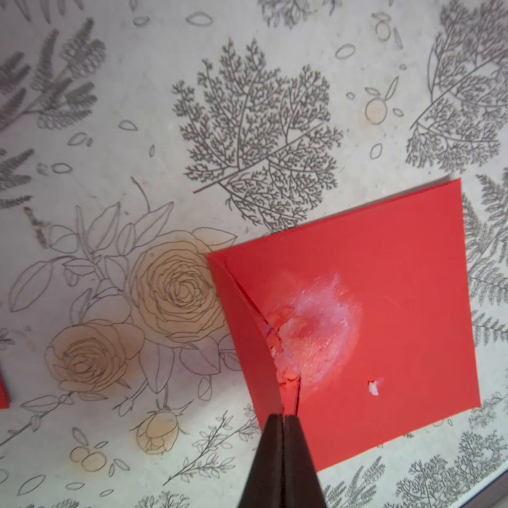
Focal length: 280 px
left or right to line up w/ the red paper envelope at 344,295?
right

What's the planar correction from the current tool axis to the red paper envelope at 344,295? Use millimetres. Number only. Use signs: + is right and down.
[23, -22]

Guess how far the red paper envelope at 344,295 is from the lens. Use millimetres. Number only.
121

